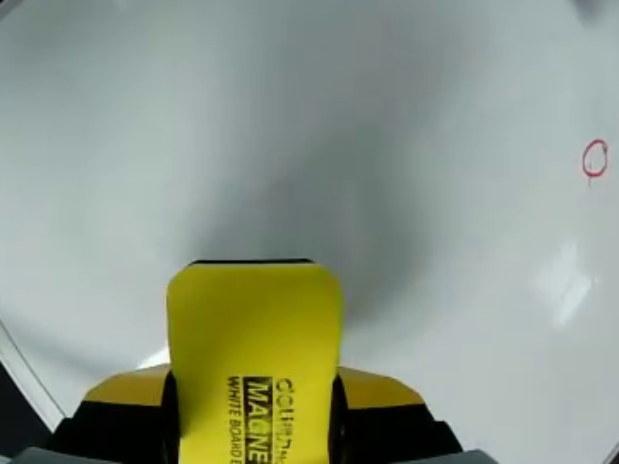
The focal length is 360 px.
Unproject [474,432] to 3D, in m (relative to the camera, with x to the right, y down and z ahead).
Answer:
(0.099, 0.114, 0.169)

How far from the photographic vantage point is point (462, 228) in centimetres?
16.8

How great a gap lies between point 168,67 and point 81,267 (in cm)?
10.4

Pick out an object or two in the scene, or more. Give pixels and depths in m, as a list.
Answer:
- yellow eraser (254, 327): 0.089 m

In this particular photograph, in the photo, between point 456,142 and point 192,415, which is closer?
point 192,415

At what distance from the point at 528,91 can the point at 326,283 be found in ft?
0.593

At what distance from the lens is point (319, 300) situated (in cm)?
9.3

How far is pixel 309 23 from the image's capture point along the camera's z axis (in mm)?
158

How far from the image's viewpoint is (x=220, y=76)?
0.499 feet

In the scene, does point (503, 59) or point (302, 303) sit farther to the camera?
point (503, 59)

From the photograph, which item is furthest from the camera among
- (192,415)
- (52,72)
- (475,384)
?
(475,384)

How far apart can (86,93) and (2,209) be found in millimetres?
76

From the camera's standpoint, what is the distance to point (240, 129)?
0.153 metres

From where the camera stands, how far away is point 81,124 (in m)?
0.142

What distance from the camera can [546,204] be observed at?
0.176 m

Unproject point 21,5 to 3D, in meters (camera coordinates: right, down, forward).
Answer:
(-0.170, -0.139, 0.134)

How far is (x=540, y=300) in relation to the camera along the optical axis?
0.575 ft

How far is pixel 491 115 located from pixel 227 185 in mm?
143
